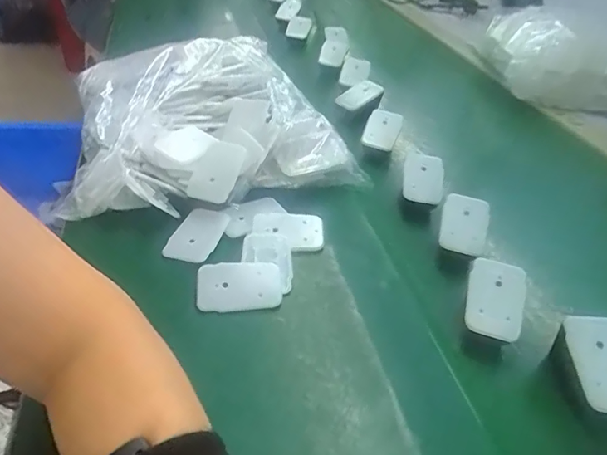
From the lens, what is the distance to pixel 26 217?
0.832 feet

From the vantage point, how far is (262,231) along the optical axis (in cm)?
44.9

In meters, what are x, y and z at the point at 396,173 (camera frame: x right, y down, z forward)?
(0.106, -0.061, 0.546)

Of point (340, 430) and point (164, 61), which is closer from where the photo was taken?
point (340, 430)

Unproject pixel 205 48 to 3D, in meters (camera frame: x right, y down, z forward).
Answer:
(-0.122, -0.223, 0.598)

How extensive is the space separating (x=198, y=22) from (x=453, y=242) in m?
0.903

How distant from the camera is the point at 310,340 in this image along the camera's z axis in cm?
37.0

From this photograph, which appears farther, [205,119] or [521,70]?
[521,70]

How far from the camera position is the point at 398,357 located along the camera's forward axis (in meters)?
0.460

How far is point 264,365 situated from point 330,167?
23.7 cm

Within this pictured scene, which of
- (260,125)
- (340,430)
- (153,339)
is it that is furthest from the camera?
(260,125)

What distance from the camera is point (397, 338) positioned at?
1.515 ft

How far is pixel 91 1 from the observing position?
126.7cm

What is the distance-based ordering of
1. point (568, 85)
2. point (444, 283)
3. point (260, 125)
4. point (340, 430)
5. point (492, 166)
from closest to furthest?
point (340, 430) → point (444, 283) → point (260, 125) → point (568, 85) → point (492, 166)

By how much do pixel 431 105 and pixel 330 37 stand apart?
208 mm

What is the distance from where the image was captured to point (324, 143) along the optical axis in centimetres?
51.3

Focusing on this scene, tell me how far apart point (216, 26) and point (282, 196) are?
2.407 feet

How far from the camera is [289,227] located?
1.497ft

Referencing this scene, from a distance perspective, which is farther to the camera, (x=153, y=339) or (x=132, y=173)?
(x=132, y=173)

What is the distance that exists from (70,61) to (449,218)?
6.069 ft

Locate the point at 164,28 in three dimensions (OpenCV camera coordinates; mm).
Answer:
(-342, -490, 1180)

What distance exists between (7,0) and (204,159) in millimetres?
1961

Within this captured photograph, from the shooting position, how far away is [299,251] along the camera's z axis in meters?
0.438
